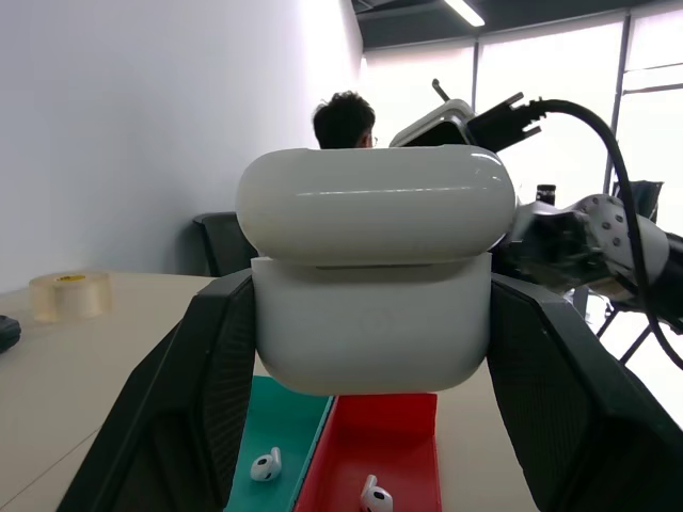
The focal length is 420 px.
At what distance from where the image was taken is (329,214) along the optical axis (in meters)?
0.076

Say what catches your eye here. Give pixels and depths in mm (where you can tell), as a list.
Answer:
- case [372,325]: 86 mm
- person [344,120]

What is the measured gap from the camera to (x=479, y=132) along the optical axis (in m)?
0.210

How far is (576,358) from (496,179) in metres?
0.033

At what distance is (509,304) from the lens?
0.081 metres

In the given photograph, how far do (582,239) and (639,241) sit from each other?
1.26 inches

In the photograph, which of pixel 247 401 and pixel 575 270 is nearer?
pixel 247 401

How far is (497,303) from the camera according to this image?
3.37 inches

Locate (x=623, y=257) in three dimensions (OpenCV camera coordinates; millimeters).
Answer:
(179, -1, 263)

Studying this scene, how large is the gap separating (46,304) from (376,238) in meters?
0.719

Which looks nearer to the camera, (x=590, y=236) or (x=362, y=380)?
(x=362, y=380)

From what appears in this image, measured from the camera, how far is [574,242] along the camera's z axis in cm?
25.4

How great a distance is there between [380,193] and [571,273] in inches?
9.05

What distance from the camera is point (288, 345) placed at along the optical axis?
3.47 inches

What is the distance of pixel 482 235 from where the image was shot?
7.7 cm

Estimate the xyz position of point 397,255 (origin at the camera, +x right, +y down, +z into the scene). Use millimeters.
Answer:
(11, -1, 81)

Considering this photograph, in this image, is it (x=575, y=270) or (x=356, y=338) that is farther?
(x=575, y=270)

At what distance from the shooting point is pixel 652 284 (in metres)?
0.270
